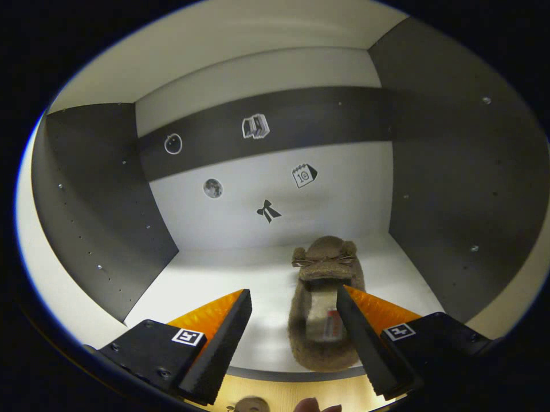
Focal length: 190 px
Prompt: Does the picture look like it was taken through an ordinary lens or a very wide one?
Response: It looks like a very wide fisheye lens, with curved edges and dark corners.

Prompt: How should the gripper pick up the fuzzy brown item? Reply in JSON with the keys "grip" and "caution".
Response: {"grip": "Close the jaws gently around its soft sides", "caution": "It looks soft, so avoid squeezing hard or snagging the fuzzy fabric"}

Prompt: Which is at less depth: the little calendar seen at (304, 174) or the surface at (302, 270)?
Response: Looks like the surface at (302, 270).

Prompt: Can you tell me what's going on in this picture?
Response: A gripper with black and orange fingers reaches toward a fuzzy brown item with ear-like bumps on a white surface, in front of a grey and white wall with small picture stickers on it.

